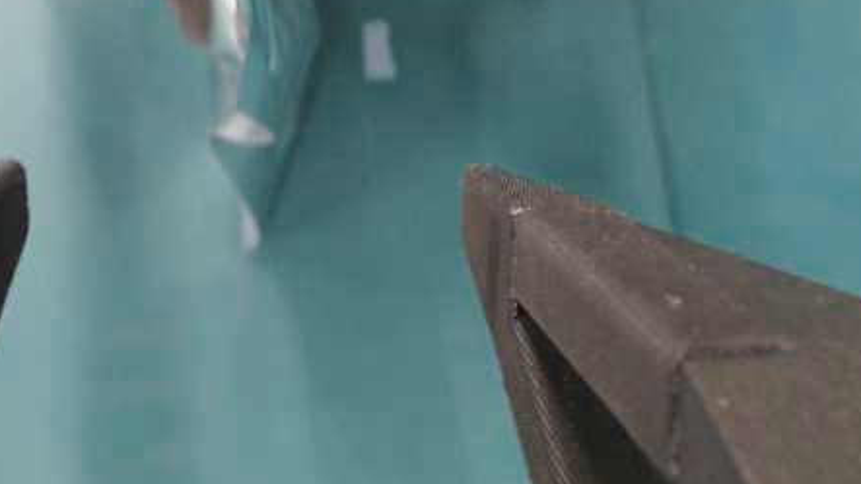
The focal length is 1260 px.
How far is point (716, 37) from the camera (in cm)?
41.1
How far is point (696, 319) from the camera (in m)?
0.097
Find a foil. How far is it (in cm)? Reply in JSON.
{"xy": [265, 26], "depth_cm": 23.8}
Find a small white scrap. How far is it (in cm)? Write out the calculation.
Location: (378, 53)
Edges: (376, 19), (380, 81)
Size in pixels = sqrt((380 - 376)^2 + (81 - 19)^2) = 62 px
Real size: about 2.0 cm
Distance from the camera = focal length * real size / size in pixels = 1260 * 2.0 / 62 = 40.6 cm
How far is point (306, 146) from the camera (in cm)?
39.4
